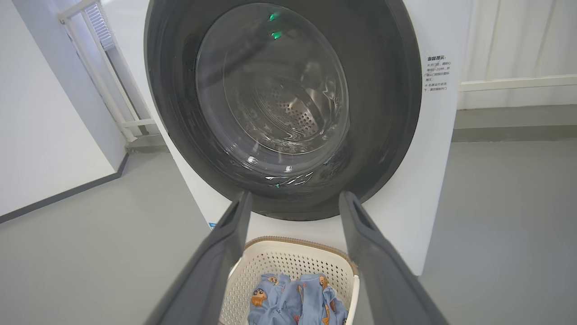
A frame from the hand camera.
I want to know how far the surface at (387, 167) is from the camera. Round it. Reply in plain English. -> The surface at (387, 167) sits 12 in from the camera.
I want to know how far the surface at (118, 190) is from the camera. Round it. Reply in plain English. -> The surface at (118, 190) sits 46 in from the camera.
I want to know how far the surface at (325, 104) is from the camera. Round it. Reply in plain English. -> The surface at (325, 104) sits 14 in from the camera.
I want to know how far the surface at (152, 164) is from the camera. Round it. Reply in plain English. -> The surface at (152, 164) sits 54 in from the camera.
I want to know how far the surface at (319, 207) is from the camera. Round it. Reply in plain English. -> The surface at (319, 207) sits 16 in from the camera.
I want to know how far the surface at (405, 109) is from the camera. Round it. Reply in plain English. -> The surface at (405, 109) sits 11 in from the camera.
